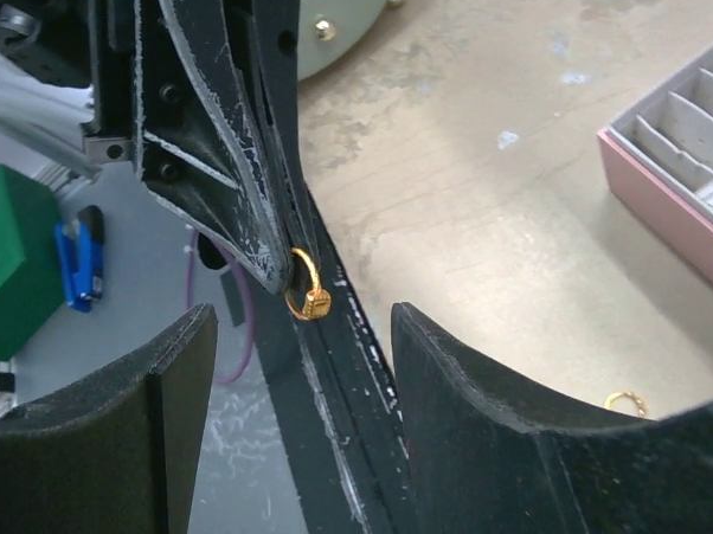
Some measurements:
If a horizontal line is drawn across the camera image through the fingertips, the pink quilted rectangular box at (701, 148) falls above it.
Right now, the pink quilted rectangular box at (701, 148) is 284 millimeters from the gripper tips.
